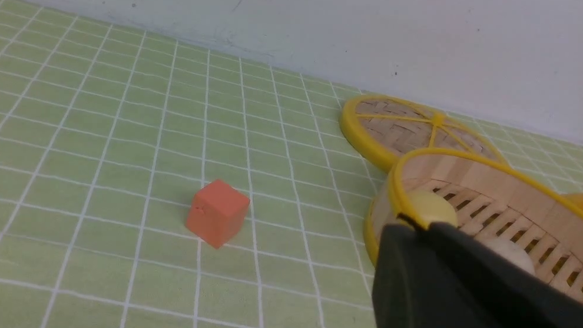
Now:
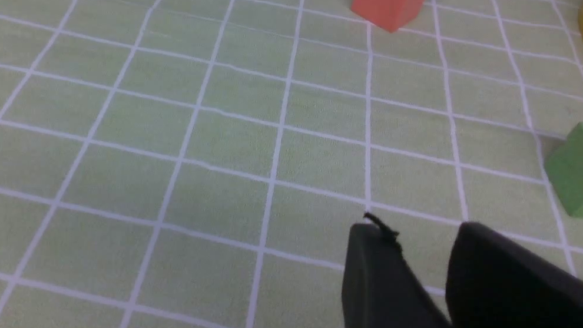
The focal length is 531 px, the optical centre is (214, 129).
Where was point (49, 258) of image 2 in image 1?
out of view
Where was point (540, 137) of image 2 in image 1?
out of view
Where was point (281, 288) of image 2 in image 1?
out of view
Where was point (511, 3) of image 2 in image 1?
[313, 216]
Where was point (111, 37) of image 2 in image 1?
out of view
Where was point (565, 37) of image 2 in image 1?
[353, 247]
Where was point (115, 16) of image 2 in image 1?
out of view
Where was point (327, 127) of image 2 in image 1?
out of view
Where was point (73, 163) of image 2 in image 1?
out of view
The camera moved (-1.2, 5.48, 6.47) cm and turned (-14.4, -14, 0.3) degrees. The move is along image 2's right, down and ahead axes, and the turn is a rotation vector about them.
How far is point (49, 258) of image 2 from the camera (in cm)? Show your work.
In image 1: out of view, so can't triangulate
Depth: about 22.9 cm
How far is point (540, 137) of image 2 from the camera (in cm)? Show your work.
In image 1: out of view, so can't triangulate
Depth: about 31.3 cm
